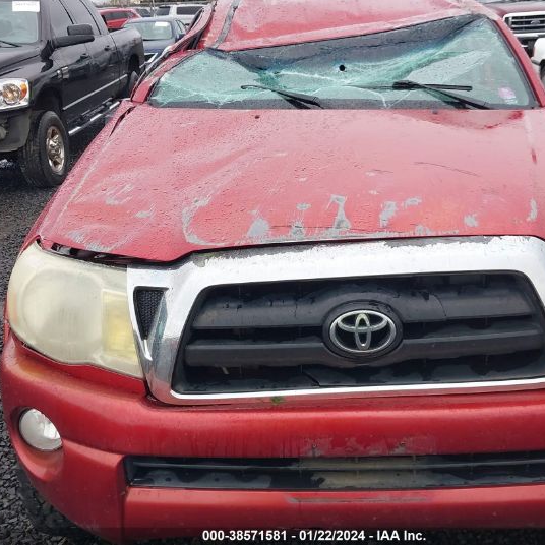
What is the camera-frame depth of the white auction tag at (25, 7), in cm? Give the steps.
Edge pixels: (11, 6), (39, 6)
Real span across the view: about 29.6 cm
Span in the image = 39 - 11 = 28 px
Focal length: about 620 px
Distance = focal length * real span / span in the image = 620 * 29.6 / 28 = 655.4 cm
